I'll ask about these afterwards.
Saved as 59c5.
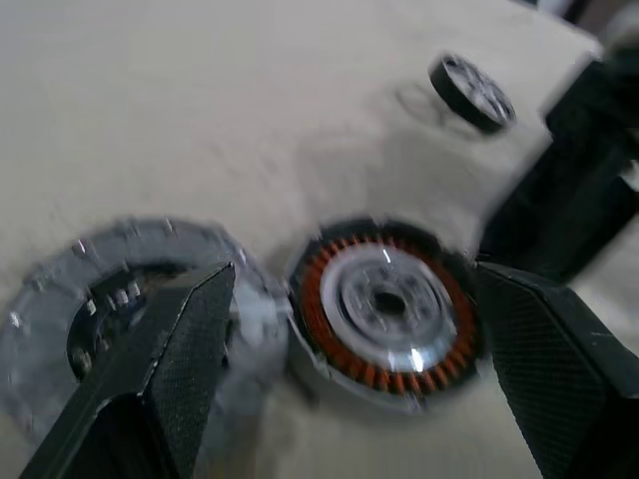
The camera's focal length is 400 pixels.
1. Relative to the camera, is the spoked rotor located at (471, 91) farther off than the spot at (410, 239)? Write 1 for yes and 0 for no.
1
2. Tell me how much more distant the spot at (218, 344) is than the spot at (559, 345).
2.8 cm
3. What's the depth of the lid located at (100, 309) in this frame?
9.3 cm
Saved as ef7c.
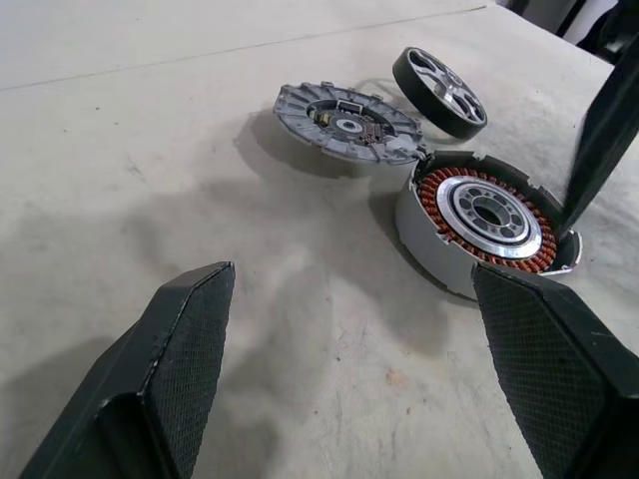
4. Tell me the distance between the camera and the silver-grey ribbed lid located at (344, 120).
18.8 cm
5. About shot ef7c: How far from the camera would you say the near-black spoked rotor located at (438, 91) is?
22.0 cm
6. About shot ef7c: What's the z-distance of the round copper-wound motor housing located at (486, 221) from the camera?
16.0 cm
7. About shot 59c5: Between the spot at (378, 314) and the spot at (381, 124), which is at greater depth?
The spot at (381, 124)
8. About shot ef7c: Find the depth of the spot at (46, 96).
16.8 cm
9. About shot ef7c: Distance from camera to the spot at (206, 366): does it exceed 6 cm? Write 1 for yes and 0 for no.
1
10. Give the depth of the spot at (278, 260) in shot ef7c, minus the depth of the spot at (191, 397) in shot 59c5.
7.1 cm
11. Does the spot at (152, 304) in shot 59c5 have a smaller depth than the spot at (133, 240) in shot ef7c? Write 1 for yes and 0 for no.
1
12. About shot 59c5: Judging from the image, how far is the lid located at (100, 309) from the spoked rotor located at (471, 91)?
22.6 cm
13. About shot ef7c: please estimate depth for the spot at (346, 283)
14.5 cm
